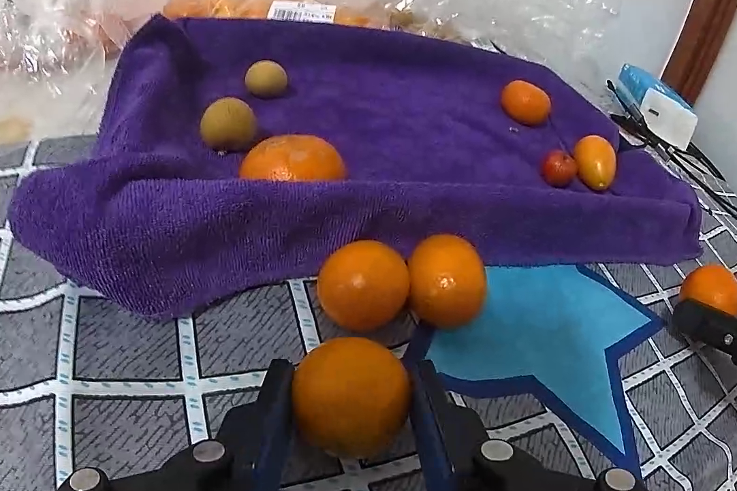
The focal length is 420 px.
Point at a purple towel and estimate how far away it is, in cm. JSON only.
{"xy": [154, 224], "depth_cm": 11.3}
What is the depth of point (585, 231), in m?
0.186
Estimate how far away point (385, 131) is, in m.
0.238
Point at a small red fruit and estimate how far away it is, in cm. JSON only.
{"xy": [560, 168], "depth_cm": 22.9}
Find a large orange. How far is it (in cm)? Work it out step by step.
Position in the image: (295, 156)
Edge pixels: (244, 158), (341, 158)
Apparent size = 341 − 244 = 97 px
True size ≈ 3.7 cm
Distance = focal length × true size ÷ apparent size = 420 × 3.7 ÷ 97 = 16.0 cm
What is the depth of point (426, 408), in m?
0.092
